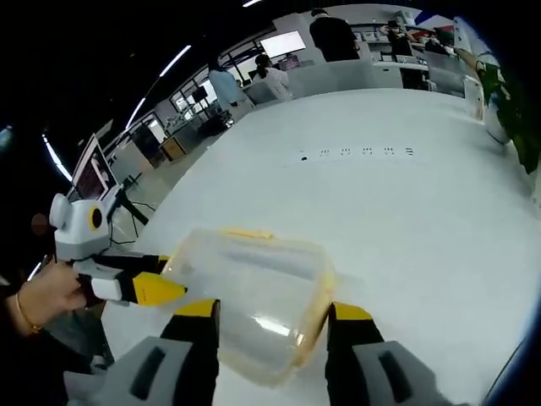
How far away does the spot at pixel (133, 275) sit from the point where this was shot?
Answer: ~0.12 meters
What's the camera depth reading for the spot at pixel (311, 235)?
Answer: ~0.22 meters
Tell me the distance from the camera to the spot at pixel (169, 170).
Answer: ~3.58 meters
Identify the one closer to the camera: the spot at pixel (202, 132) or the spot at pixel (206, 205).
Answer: the spot at pixel (206, 205)
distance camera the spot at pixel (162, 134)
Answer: ~4.14 meters
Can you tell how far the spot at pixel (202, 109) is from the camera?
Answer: ~3.76 meters
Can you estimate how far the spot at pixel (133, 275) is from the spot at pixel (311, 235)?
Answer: ~0.20 meters
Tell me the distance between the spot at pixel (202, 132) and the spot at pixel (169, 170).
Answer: ~1.33 meters
